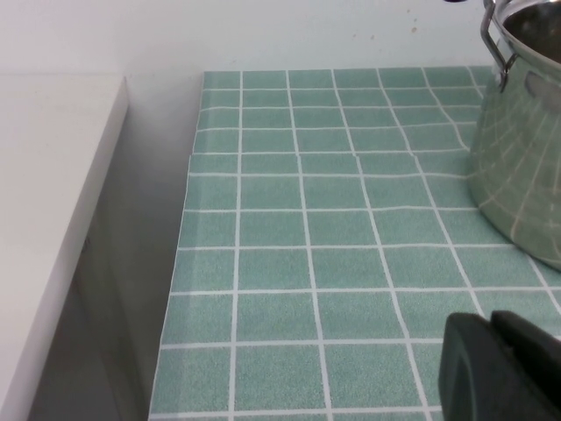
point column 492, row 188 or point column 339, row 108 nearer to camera point column 492, row 188
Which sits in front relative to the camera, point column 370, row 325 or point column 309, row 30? point column 370, row 325
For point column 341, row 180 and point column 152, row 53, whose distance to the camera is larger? point column 152, row 53
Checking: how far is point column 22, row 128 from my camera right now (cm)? 45.7 cm
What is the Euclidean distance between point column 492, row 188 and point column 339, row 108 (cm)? 19.3 cm
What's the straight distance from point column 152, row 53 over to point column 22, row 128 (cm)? 15.4 cm
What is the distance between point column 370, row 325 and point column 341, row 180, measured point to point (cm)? 14.7 cm
